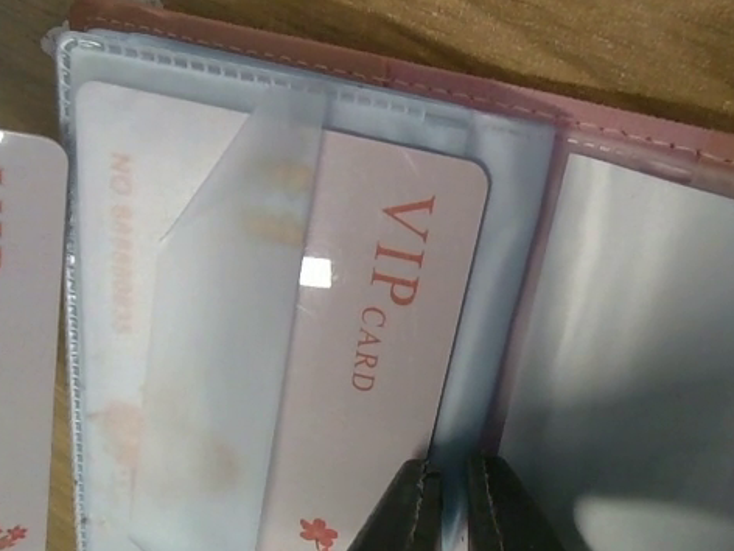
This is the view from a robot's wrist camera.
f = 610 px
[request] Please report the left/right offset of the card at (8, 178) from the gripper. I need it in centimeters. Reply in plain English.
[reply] The off-center distance of the card at (8, 178) from the gripper centerline is 5.8 cm left.
